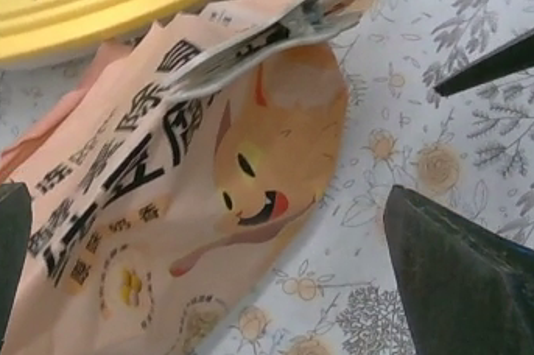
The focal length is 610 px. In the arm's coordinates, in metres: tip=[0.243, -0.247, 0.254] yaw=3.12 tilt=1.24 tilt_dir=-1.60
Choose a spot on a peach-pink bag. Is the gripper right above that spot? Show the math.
Peach-pink bag: pixel (168, 203)
Where the gripper would land: (205, 280)
Gap right in the image ≈ -0.014 m
Gap up in the image ≈ 0.021 m
Image right, in the arm's axes = (cos(yaw), sin(yaw)) = (cos(3.12), sin(3.12)) = (-1.000, 0.022)
Image up, in the arm's axes = (-sin(yaw), cos(yaw)) = (-0.022, -1.000)
Move = gap right * image right + gap up * image up = -0.014 * (-1.000, 0.022) + 0.021 * (-0.022, -1.000) = (0.014, -0.021) m
Target = tip + move = (0.243, -0.247) + (0.014, -0.021) = (0.257, -0.268) m
Length of the move = sqrt(0.014^2 + (-0.021)^2) = 0.025 m
Lined up (within 0.02 m)? 0.025 >= 0.02, so no
